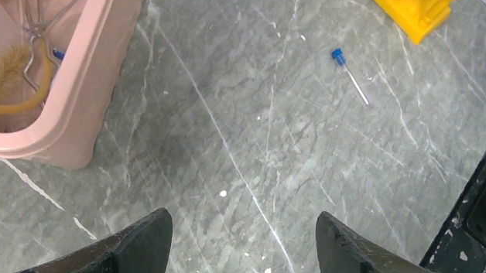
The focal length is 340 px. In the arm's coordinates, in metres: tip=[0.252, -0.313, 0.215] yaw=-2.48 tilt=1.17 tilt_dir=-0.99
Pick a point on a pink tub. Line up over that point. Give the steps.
Pink tub: pixel (80, 83)
Spot straight below the gripper: (214, 247)
Gap right in the picture ≈ -0.101 m
Gap up in the picture ≈ 0.095 m
Picture right, in the arm's axes = (cos(yaw), sin(yaw)) = (cos(-2.48), sin(-2.48)) = (-0.789, -0.614)
Picture up, in the arm's axes = (-sin(yaw), cos(yaw)) = (0.614, -0.789)
Move = gap right × picture right + gap up × picture up = -0.101 × (-0.789, -0.614) + 0.095 × (0.614, -0.789) = (0.138, -0.013) m
Target = tip + move = (0.252, -0.313) + (0.138, -0.013) = (0.390, -0.326) m
Length of the move = √(0.138² + (-0.013)²) = 0.139 m
Already lined up (within 0.02 m)? 0.139 ≥ 0.02, so no
